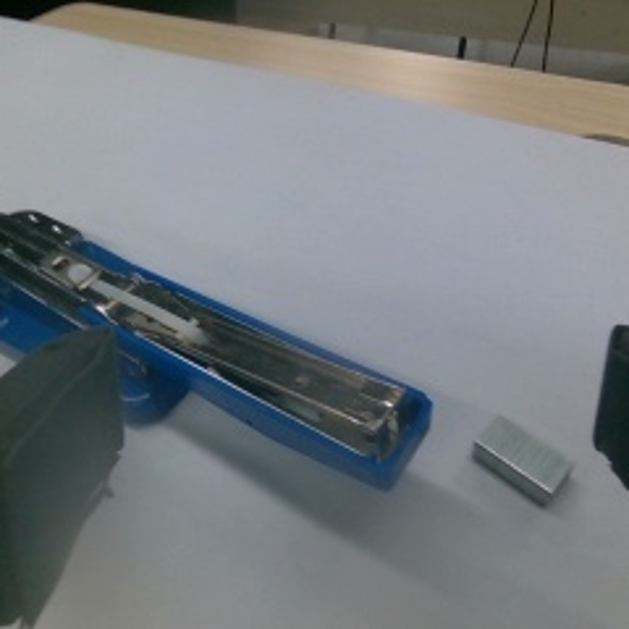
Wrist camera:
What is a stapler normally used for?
It is used to fasten sheets of paper together.
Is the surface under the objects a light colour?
Yes, the surface is a light, whitish colour.
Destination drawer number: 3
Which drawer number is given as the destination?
Drawer 3
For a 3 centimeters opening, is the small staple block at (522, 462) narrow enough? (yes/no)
yes
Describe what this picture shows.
An opened blue stapler and a small block of silver staples are on a white surface, with dark gripper fingers at the left and right edges.
